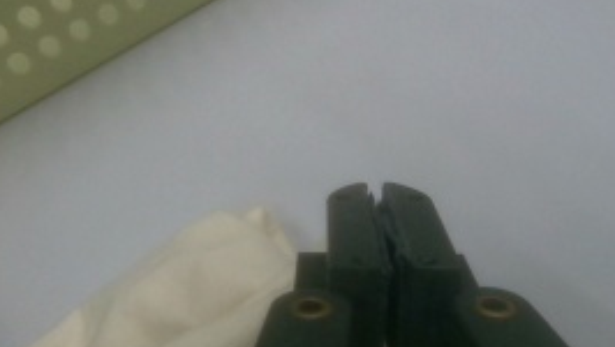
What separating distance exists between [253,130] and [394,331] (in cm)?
14.6

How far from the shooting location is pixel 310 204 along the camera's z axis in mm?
184

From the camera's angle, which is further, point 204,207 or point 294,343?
point 204,207

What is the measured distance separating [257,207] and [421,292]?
0.119 m

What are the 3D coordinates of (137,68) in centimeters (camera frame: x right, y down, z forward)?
(-8.3, -5.1, 25.1)

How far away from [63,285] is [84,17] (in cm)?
12.5

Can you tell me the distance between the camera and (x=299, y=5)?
0.263 meters

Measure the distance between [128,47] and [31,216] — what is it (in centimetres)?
9.9

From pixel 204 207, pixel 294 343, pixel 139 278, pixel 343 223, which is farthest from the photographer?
pixel 204 207

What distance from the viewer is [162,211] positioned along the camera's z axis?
19.4 centimetres

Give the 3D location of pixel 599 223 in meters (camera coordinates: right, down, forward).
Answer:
(0.097, 0.016, 0.160)

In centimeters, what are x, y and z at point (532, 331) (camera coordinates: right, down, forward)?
(2.9, 2.0, 6.2)

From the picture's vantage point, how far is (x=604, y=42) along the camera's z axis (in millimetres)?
211

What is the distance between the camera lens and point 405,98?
20.9 cm

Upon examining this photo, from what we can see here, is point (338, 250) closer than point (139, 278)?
Yes

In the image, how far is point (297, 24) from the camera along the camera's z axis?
253 mm

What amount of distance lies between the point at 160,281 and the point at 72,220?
61 millimetres

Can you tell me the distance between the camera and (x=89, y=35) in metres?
0.242

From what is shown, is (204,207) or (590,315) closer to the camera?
(590,315)

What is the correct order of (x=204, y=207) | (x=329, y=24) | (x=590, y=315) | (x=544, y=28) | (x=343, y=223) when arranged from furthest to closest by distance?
(x=329, y=24), (x=544, y=28), (x=204, y=207), (x=590, y=315), (x=343, y=223)

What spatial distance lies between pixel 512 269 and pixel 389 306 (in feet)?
0.306

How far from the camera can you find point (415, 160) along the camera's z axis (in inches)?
7.42

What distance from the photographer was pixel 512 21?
229 millimetres
